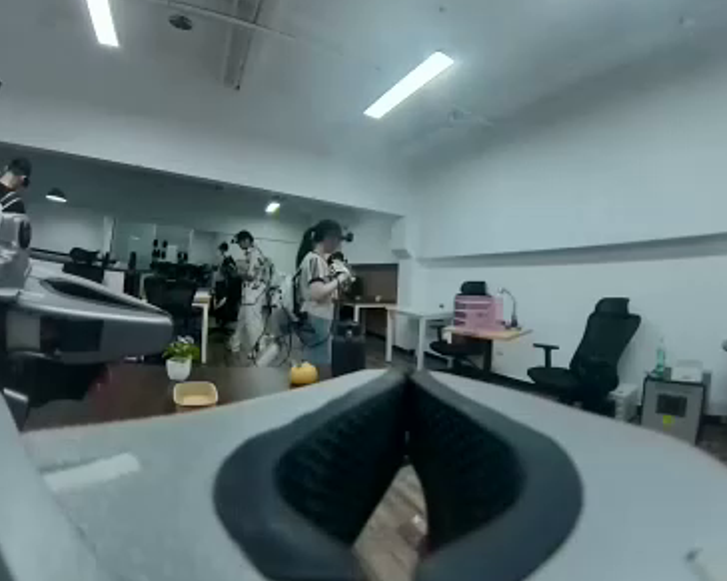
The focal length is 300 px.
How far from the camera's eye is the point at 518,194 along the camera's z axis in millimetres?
2775

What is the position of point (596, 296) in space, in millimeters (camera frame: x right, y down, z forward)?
(2018, 132, 2209)

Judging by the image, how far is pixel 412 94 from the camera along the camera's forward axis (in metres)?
2.998

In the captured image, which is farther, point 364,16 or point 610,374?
point 364,16

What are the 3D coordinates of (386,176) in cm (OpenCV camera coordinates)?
(31.2, -165.6, 419.7)

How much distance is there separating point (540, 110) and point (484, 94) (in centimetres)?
65.5

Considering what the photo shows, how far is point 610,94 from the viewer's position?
174.7 cm

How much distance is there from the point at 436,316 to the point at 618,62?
3253 millimetres

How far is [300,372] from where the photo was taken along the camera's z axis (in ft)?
3.604

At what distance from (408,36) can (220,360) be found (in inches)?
162.25

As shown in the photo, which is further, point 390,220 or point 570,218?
point 390,220

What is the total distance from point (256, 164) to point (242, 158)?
7.14 inches

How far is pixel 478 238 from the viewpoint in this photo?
10.886ft

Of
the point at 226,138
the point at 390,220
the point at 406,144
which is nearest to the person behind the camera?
the point at 226,138

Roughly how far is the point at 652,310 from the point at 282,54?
426.0cm

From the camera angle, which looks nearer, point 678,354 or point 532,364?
point 678,354

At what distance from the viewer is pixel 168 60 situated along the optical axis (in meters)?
2.743

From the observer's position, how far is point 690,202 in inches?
54.23

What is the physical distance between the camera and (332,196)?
3872mm

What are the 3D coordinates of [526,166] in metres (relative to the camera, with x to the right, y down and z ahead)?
(1.680, -1.251, 2.653)

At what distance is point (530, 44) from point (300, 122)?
2.906 meters

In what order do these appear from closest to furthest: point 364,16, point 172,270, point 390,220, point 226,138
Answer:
1. point 364,16
2. point 172,270
3. point 226,138
4. point 390,220

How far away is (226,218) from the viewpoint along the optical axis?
5732mm
